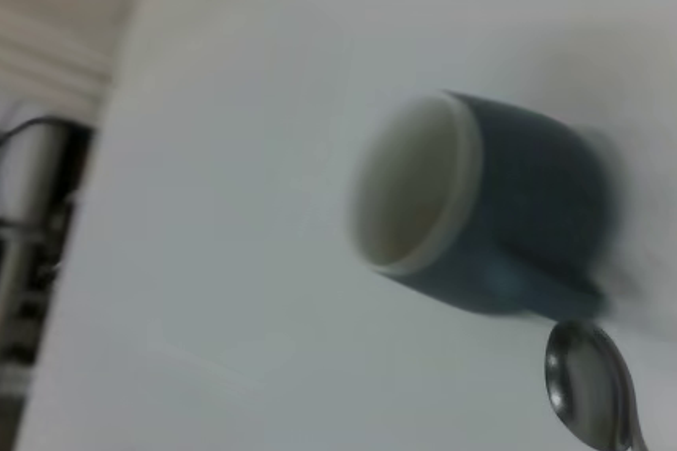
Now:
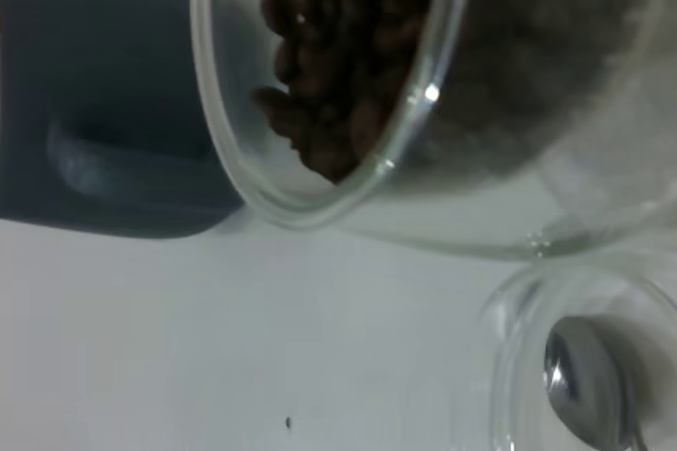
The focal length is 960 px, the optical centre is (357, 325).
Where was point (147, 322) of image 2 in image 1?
[379, 349]
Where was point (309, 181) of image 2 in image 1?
out of view
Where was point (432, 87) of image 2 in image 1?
out of view
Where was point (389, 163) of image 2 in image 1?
out of view
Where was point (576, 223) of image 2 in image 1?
out of view
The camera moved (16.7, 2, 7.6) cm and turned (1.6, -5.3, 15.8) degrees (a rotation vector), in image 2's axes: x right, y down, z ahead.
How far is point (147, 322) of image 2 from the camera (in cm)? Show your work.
In image 1: (379, 349)
Lens distortion: small
With the camera's turn undone = (379, 349) rotated by (-1.6, 5.3, -15.8) degrees = (477, 357)
Shift in x = 477 - 147 = 330 px
Pixels from centre = 477 - 357 = 120 px
Depth = (focal length * move right - pixels from centre * move ahead) / shift = (960 * 16.7 - 120 * 7.6) / 330 = (16032 - 912) / 330 = 15120 / 330 = 45.8 cm
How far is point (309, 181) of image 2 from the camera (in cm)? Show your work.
In image 1: out of view, so can't triangulate
Estimated depth ≈ 16.0 cm
